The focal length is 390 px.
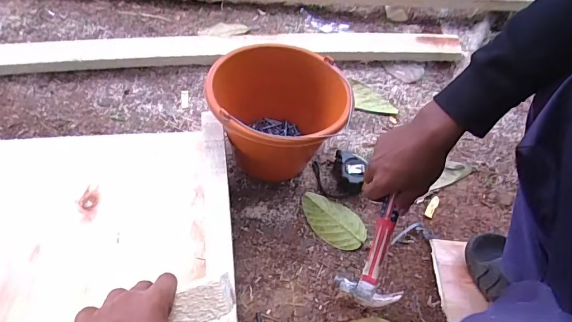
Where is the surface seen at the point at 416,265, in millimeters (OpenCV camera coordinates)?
(224, 179, 669)

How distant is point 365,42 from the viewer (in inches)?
39.44

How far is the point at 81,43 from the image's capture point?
91.3 centimetres

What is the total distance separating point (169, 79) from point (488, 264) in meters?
0.77

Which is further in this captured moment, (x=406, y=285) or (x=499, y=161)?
(x=499, y=161)

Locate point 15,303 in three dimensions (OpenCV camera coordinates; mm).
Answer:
(-387, 203, 560)

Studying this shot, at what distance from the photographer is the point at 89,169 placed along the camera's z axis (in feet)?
2.25

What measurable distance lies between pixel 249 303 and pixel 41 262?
1.050ft

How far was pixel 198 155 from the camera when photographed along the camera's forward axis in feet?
2.40

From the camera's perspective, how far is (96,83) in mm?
910

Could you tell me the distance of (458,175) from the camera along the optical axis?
2.602 feet

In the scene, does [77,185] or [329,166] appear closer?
[77,185]

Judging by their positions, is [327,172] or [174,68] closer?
[327,172]

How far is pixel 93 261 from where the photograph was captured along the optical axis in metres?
0.60

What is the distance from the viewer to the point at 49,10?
1078 millimetres

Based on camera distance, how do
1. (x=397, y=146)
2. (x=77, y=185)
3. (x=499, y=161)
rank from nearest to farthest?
(x=397, y=146) → (x=77, y=185) → (x=499, y=161)

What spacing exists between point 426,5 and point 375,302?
0.96m

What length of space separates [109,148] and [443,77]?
0.81m

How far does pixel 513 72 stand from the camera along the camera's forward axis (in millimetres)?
393

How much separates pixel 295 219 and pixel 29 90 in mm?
674

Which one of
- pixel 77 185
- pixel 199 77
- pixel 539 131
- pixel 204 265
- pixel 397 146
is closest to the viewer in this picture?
pixel 539 131

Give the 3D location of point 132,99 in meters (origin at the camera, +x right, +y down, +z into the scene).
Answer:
(-0.349, -0.139, 0.892)

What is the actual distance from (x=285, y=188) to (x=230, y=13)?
0.62 meters
